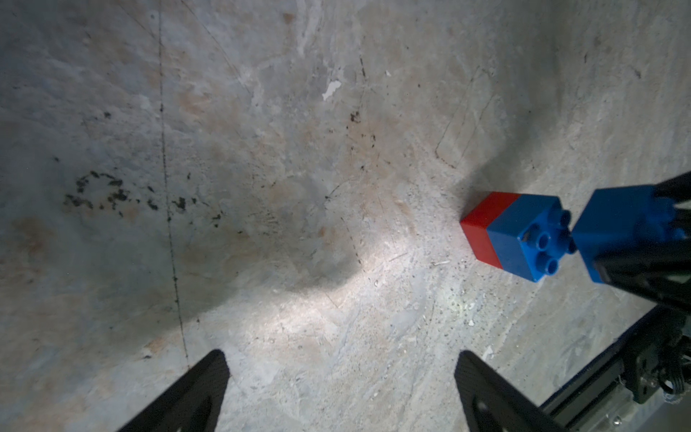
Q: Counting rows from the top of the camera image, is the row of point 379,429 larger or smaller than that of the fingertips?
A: Larger.
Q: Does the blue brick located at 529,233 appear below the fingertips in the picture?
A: No.
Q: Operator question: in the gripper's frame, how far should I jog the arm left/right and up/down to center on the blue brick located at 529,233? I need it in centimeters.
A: 9.5 cm right; 2.8 cm up.
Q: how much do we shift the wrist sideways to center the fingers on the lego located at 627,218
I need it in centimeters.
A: 12.5 cm right.
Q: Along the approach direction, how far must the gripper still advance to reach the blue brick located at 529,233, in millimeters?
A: 44 mm.
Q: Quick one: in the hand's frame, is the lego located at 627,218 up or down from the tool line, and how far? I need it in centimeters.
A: 4.2 cm up.
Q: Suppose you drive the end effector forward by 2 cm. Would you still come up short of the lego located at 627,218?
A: Yes.
